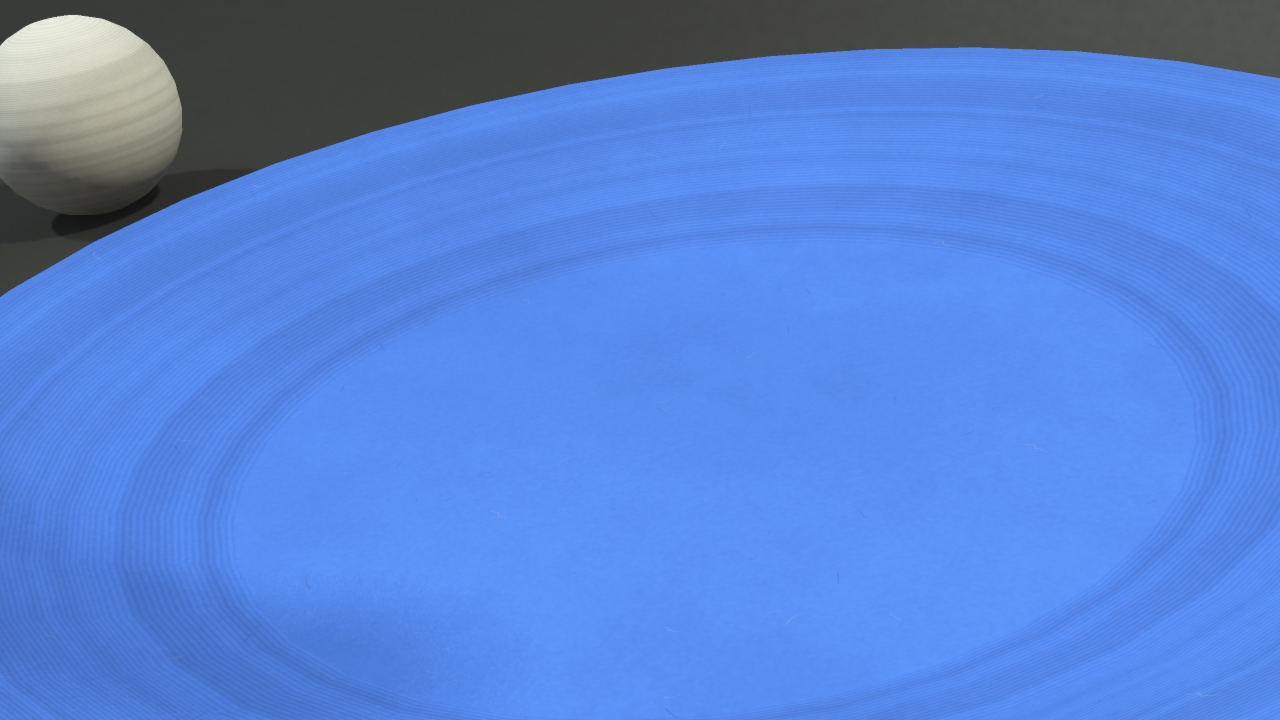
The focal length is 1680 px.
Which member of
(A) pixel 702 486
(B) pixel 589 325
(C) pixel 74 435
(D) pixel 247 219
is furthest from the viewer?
(D) pixel 247 219

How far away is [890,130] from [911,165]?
0.034ft

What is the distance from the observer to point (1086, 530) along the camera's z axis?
194mm

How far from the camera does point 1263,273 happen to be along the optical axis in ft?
0.771

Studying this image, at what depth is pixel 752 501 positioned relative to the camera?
21.1cm

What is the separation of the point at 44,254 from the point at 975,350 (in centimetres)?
20.6

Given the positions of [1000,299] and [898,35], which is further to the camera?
[898,35]

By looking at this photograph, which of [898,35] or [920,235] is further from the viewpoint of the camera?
[898,35]

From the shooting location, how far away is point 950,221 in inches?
10.96

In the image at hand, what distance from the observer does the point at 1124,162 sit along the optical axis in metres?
0.271

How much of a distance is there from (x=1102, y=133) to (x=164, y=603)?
0.168 meters

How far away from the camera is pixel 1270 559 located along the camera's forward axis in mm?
173

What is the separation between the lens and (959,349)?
241 millimetres

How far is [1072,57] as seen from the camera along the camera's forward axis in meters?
0.295

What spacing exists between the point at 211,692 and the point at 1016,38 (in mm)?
273

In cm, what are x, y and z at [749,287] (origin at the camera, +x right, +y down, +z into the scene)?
(1.8, -1.2, 27.2)

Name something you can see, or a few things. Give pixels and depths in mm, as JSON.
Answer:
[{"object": "ball", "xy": [85, 115], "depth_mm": 344}]

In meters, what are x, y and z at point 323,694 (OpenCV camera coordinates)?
(-0.034, 0.036, 0.183)
